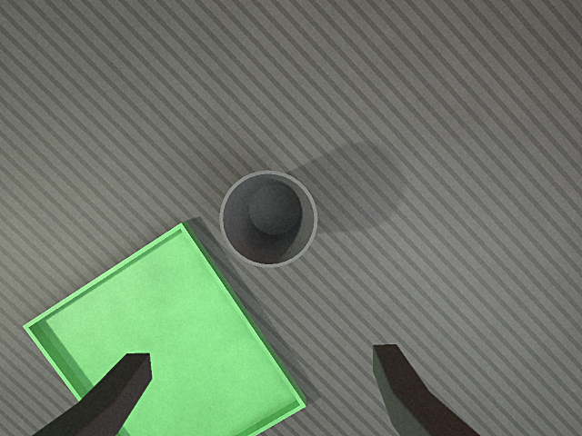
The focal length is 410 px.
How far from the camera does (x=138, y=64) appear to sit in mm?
415

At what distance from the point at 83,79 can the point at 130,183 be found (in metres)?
0.12

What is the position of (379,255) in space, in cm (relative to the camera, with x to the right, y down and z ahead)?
(9.5, 4.1, 43.5)

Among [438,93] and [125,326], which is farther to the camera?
[125,326]

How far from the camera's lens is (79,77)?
419 millimetres

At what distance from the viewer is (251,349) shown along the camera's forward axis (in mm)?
450

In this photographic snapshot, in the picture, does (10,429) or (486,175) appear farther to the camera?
(10,429)

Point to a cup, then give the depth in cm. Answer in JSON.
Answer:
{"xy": [268, 219], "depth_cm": 42.9}

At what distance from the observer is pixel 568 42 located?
1.319 feet

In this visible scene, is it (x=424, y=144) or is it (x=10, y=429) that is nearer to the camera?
(x=424, y=144)

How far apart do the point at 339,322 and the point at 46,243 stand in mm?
332

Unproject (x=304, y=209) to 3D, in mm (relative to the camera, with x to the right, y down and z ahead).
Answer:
(13, -8, 398)

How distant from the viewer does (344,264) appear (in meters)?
0.44

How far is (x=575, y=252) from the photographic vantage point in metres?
0.43

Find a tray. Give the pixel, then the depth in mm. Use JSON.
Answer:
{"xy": [183, 341], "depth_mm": 450}

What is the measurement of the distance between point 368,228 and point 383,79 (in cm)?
15.4

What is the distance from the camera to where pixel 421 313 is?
44.2 centimetres

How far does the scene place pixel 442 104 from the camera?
0.41 metres

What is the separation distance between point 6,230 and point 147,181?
0.17 meters
